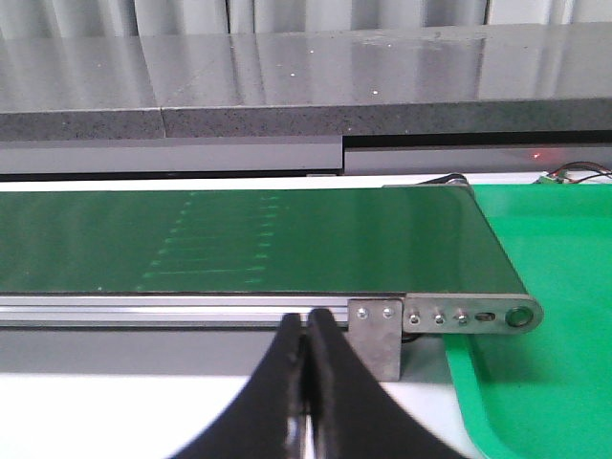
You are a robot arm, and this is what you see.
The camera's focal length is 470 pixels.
Up or down in my own frame, to aim at the green tray at column 534, row 391?

Down.

Could you estimate how far the green tray at column 534, row 391 is from the camera in cm?

Around 30.2 centimetres.

I need to center on the green tray at column 534, row 391. Shift left or right?

Right.

